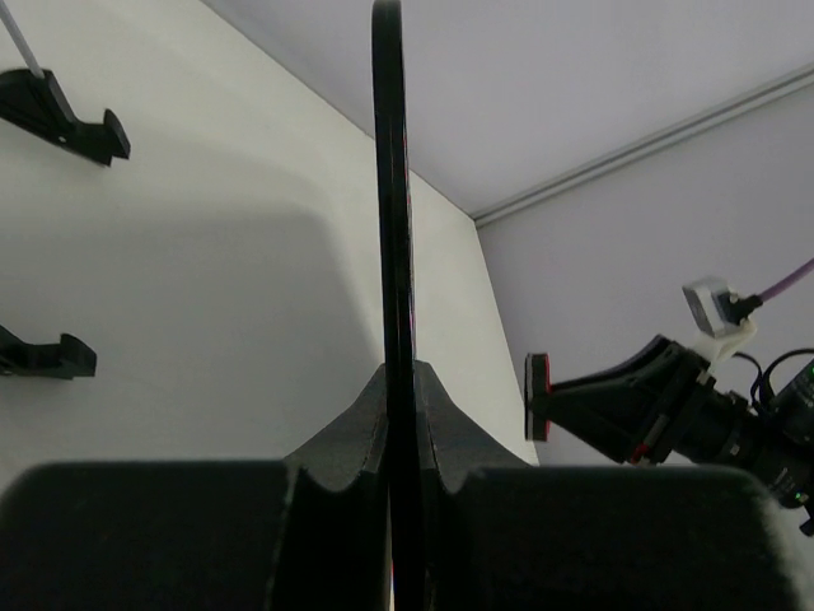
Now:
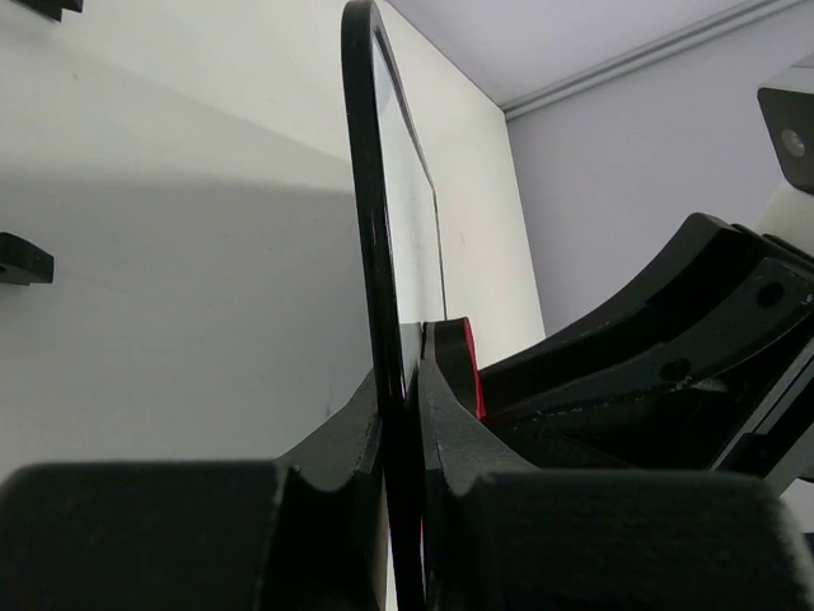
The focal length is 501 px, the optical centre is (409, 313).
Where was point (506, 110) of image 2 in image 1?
[476, 218]
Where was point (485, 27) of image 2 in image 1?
[452, 151]
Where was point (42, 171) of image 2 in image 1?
[89, 283]
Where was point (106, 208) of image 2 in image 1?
[137, 313]
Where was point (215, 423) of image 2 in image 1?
hidden
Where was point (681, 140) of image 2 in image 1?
[633, 239]
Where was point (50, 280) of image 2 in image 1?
[92, 374]
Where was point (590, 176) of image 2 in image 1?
[557, 273]
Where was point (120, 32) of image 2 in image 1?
[154, 172]
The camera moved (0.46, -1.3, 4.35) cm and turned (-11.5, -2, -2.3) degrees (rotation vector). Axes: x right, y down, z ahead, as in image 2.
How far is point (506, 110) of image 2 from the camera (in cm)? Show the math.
Same point in image 1: (476, 218)
Lens distortion: small
With the camera's turn undone = (476, 218) rotated by (11.5, 2, 2.3) degrees = (505, 111)
Parallax in x = 505 − 506 = -1 px, too small to triangulate
Depth by eye ≈ 98.9 cm
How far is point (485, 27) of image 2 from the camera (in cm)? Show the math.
Same point in image 1: (452, 151)
Lens distortion: small
With the camera's turn undone = (452, 151) rotated by (11.5, 2, 2.3) degrees = (484, 32)
Parallax in y = 32 − 27 = 5 px, too small to triangulate
Depth by eye ≈ 74.1 cm
